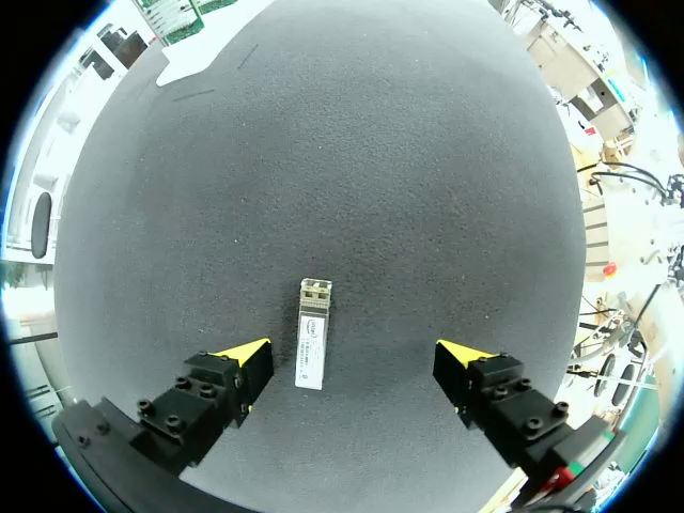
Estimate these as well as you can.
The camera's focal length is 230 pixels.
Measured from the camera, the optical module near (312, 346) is 10 centimetres away.
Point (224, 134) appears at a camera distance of 11 centimetres.
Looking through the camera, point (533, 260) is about 11 centimetres away.
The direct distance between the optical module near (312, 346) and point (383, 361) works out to 4 centimetres.
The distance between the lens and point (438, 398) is 10 centimetres.
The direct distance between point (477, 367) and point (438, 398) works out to 5 centimetres.
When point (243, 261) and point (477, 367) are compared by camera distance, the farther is point (243, 261).
